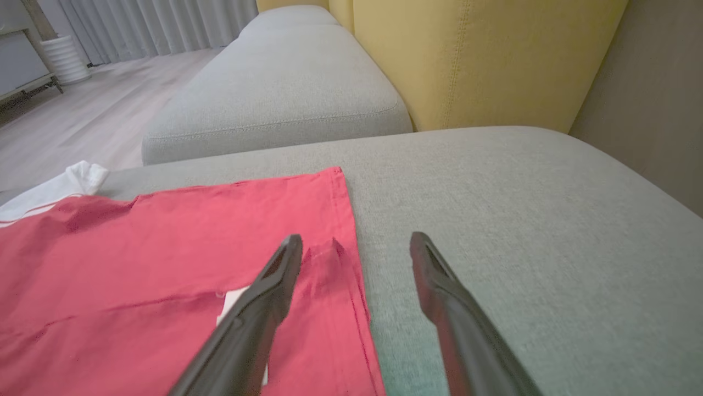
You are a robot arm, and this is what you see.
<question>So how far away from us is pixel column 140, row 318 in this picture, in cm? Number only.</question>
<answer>16.7</answer>
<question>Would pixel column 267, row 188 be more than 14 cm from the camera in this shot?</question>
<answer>Yes</answer>
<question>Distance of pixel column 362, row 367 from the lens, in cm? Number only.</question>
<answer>13.9</answer>
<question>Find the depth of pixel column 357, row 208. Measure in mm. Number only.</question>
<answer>236</answer>
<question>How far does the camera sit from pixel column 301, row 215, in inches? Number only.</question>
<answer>9.1</answer>
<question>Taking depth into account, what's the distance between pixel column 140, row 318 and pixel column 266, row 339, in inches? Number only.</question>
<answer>5.9</answer>
